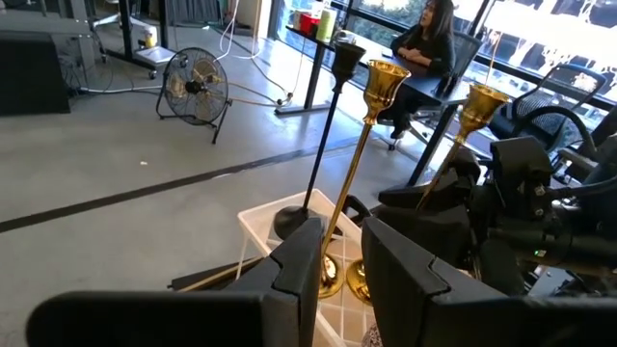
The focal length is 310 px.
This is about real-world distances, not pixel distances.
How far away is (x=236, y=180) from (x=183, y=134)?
0.634m

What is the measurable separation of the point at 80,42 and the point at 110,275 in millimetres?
1870

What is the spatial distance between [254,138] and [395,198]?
2305 mm

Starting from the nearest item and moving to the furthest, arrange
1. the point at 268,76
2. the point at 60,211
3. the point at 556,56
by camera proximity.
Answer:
the point at 60,211
the point at 556,56
the point at 268,76

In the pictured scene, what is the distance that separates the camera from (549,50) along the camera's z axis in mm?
2718

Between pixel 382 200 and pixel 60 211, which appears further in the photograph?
pixel 60 211

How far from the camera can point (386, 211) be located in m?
0.300

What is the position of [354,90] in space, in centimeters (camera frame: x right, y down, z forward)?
(53.1, -106.8, 385.7)

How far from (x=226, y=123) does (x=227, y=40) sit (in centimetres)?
217.5

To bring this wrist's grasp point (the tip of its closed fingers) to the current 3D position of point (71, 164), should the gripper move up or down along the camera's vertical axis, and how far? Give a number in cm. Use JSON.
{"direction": "up", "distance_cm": 9.0}

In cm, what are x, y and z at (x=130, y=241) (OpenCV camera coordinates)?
(-85.3, 30.7, 146.4)

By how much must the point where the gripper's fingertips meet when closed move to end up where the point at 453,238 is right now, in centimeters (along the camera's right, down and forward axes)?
(11.2, 3.4, 15.7)

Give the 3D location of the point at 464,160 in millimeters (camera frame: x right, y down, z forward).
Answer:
(160, -17, 325)

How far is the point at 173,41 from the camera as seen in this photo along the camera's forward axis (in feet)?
11.515

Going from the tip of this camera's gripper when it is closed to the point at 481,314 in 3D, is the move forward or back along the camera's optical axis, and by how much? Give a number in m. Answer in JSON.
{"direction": "back", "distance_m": 0.067}

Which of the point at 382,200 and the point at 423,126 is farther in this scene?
the point at 423,126

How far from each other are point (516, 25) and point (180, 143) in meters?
3.089

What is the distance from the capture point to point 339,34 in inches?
97.75

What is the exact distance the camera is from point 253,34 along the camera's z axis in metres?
4.463

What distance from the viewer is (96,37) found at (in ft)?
8.110

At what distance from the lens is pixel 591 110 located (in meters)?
2.637

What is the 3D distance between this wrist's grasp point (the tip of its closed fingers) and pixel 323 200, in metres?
0.355

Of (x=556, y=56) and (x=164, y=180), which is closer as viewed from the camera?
(x=164, y=180)

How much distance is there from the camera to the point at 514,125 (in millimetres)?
2618

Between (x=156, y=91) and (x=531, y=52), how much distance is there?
11.038 feet

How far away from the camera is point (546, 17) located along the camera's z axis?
2673 millimetres

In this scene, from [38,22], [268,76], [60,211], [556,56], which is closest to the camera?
[60,211]
